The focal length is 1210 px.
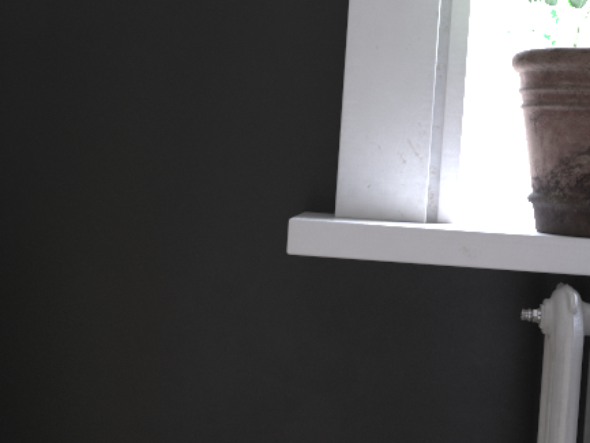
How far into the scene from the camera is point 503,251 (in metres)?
2.19

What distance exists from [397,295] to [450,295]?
110 mm

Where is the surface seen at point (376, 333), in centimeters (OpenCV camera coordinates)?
(17, 23, 252)

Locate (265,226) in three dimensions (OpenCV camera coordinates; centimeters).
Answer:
(-6, 1, 253)

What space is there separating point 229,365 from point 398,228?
0.55 m

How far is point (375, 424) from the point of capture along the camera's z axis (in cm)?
253

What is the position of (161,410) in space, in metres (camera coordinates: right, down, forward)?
(-0.28, 0.40, 2.57)

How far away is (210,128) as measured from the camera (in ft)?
8.30

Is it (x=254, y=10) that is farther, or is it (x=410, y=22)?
(x=254, y=10)

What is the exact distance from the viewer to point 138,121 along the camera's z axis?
2543mm

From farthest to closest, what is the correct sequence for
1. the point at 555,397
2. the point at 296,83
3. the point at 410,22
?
the point at 296,83 > the point at 410,22 > the point at 555,397

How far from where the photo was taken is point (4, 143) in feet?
8.44

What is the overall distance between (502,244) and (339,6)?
2.11 feet

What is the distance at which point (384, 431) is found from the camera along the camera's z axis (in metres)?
2.53

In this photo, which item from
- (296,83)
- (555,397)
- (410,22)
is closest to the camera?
(555,397)

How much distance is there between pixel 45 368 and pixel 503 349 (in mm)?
961

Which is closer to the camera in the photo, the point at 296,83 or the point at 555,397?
the point at 555,397

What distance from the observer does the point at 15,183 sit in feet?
8.44

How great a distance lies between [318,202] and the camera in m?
2.52

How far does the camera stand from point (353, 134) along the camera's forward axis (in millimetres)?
2364

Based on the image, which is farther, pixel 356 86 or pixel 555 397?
pixel 356 86

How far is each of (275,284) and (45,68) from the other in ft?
2.17

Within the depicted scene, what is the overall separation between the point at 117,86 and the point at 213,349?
585 mm
